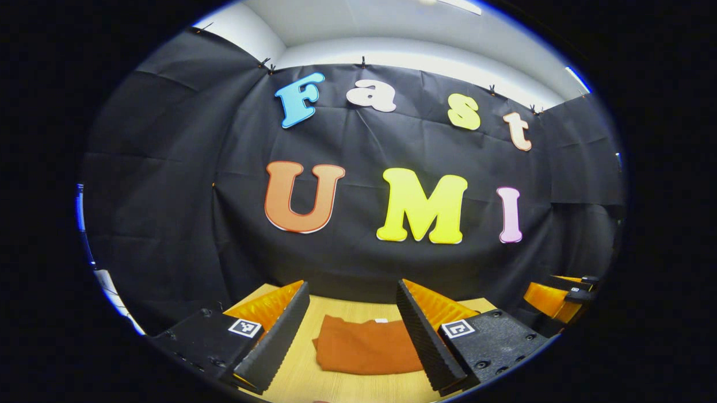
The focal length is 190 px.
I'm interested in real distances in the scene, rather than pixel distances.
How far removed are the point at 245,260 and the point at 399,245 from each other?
653 millimetres

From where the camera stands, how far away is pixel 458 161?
0.656 metres

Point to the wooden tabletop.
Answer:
(313, 382)

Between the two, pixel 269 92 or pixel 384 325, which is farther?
pixel 269 92

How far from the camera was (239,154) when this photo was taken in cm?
65.4

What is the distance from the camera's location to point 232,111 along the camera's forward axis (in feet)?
2.060

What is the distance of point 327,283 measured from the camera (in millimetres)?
653

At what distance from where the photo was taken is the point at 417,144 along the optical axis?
26.45 inches

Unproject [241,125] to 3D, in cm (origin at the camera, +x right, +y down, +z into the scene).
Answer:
(-53.8, -40.4, 65.8)

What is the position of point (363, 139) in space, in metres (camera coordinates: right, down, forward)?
(0.021, -0.278, 0.688)

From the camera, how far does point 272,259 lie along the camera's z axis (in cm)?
65.6

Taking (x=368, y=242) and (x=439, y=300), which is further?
(x=368, y=242)

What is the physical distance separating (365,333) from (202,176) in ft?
2.958

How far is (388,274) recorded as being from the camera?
2.073 feet

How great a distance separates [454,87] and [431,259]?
38.25 inches

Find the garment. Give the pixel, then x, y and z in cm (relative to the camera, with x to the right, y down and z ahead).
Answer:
(365, 346), at (2.0, 45.8, 36.1)

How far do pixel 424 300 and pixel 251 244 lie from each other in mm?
747

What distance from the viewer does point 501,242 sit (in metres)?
0.602

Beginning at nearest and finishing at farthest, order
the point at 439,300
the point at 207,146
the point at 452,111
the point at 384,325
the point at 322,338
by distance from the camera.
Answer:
the point at 439,300, the point at 322,338, the point at 384,325, the point at 207,146, the point at 452,111
